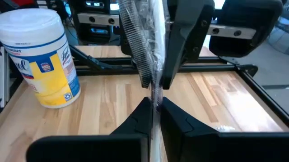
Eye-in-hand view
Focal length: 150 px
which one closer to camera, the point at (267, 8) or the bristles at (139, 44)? bristles at (139, 44)
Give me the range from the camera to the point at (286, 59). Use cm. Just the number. 222
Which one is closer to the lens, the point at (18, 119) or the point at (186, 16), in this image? point at (186, 16)
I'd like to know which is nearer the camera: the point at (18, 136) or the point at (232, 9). point at (232, 9)
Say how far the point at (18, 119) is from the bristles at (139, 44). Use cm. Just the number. 39
